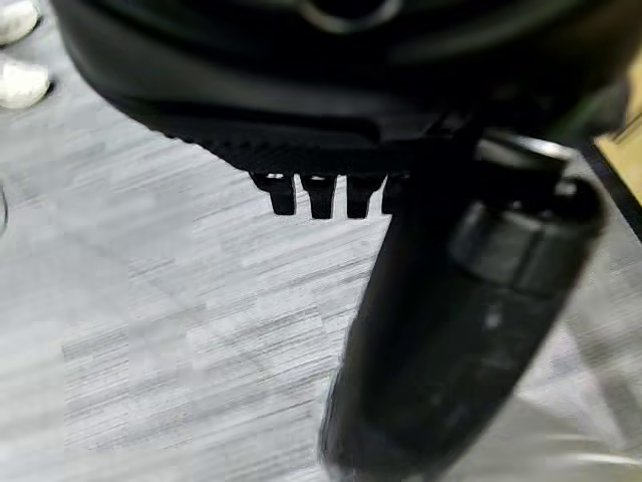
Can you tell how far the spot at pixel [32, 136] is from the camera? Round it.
approx. 88 cm
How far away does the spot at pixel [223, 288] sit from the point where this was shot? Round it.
approx. 68 cm
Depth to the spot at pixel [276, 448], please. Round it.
approx. 58 cm
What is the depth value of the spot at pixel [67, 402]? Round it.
approx. 63 cm
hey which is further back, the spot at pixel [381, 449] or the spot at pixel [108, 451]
the spot at pixel [108, 451]
